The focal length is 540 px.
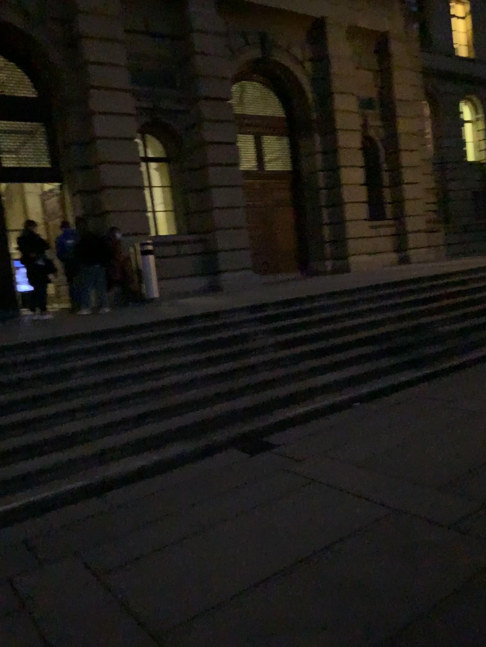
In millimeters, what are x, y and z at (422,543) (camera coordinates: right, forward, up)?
(986, 2943, -1239)

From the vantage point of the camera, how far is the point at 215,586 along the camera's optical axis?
2.78 metres

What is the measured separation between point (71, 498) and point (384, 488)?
234 centimetres

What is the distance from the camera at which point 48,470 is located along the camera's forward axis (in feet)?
14.7

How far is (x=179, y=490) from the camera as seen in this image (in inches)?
161

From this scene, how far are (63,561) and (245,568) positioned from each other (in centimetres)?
113

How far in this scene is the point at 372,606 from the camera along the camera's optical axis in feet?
8.09

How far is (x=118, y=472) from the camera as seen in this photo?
14.6ft

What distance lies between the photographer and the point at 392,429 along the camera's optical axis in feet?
15.8

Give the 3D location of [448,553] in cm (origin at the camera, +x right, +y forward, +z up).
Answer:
(107, 281, -124)

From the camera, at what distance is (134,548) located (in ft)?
10.7

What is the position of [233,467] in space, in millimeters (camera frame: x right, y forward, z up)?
(-74, 4449, -1247)

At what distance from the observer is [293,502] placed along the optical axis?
3.66 m

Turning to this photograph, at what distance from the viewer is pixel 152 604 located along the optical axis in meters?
2.69
